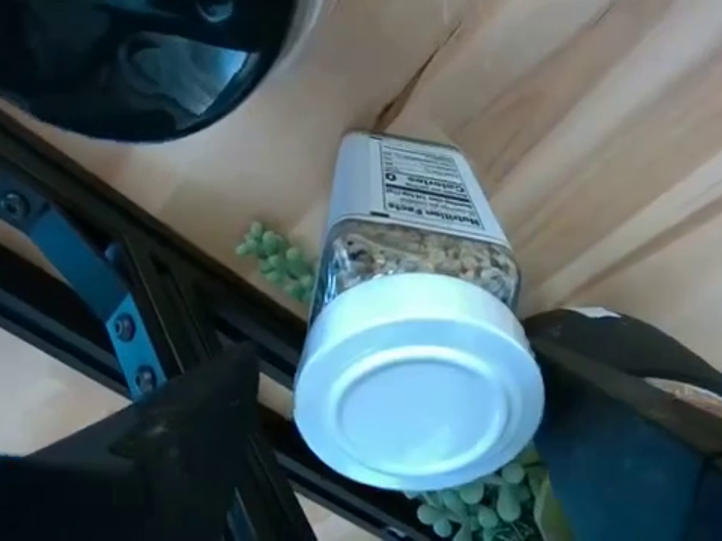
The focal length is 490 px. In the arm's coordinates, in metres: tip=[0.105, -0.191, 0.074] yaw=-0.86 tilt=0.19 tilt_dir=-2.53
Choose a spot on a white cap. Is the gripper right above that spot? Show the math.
White cap: at (417, 412)
Going straight down, the gripper lands at: (380, 360)
Gap right in the image ≈ 0.006 m
Gap up in the image ≈ 0.007 m, after correcting for the viewing angle (in raw pixels, the point is below the landing spot)
Image right, in the arm's axes = (cos(yaw), sin(yaw)) = (cos(-0.86), sin(-0.86)) = (0.652, -0.758)
Image up, in the arm's axes = (-sin(yaw), cos(yaw)) = (0.758, 0.652)
Move = gap right · image right + gap up · image up = 0.006 · (0.652, -0.758) + 0.007 · (0.758, 0.652) = (0.009, 0.000) m
Target = tip + move = (0.105, -0.191) + (0.009, 0.000) = (0.114, -0.191) m
Length of the move = √(0.009² + 0.000²) = 0.009 m
Lined up (within 0.02 m)? 0.009 < 0.02, so yes
